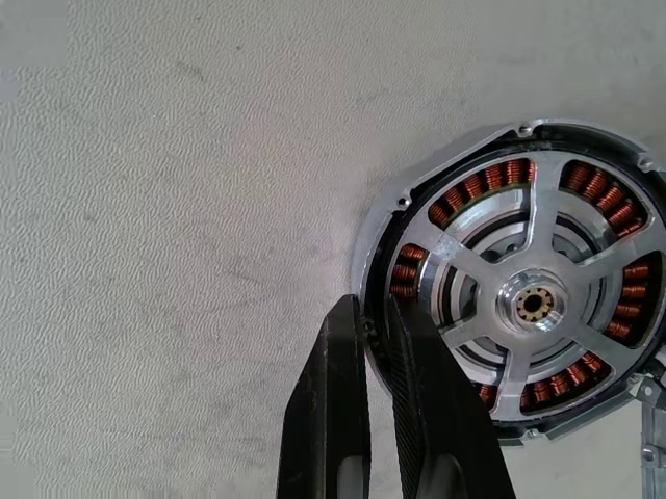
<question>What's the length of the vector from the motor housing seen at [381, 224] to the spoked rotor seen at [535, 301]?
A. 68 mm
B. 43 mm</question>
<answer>B.</answer>
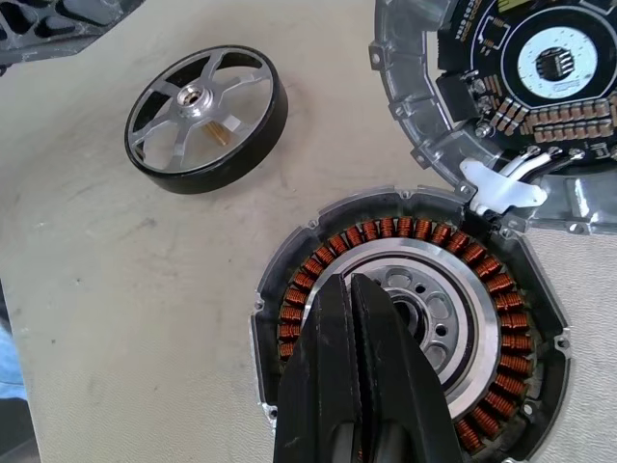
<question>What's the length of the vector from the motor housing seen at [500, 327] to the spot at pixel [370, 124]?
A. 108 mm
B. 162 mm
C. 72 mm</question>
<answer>A.</answer>
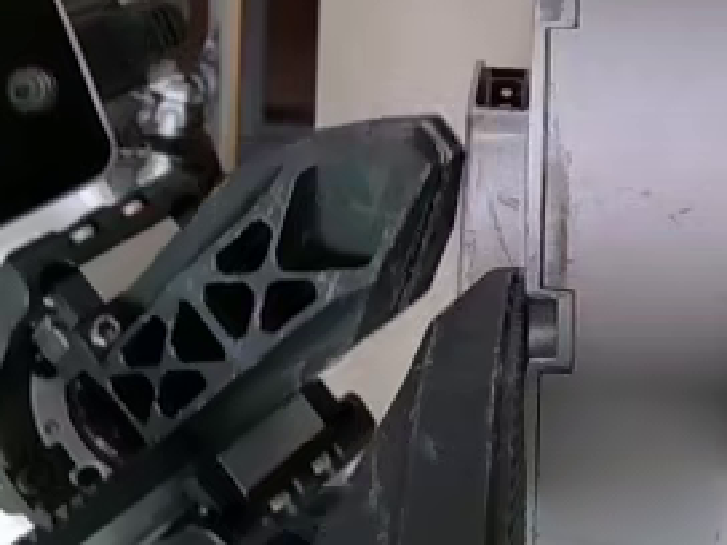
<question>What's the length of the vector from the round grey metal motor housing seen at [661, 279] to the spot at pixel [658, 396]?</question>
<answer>10 mm</answer>
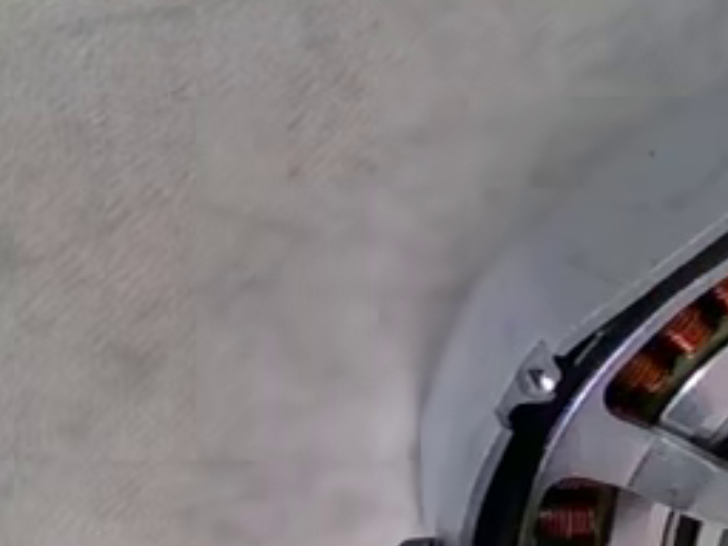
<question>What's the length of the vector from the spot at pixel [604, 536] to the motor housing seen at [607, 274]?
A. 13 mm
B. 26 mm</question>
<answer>B.</answer>
